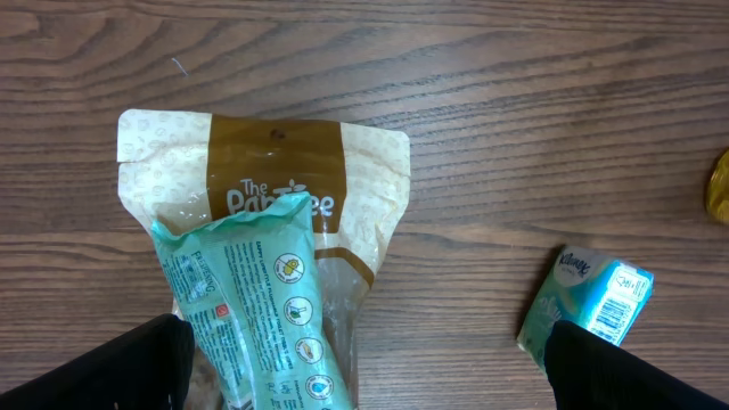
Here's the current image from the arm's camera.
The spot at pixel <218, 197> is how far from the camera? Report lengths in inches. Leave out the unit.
7.1

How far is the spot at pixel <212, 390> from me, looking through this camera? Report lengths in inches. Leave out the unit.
7.1

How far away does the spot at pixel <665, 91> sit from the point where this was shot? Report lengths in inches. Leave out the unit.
9.4

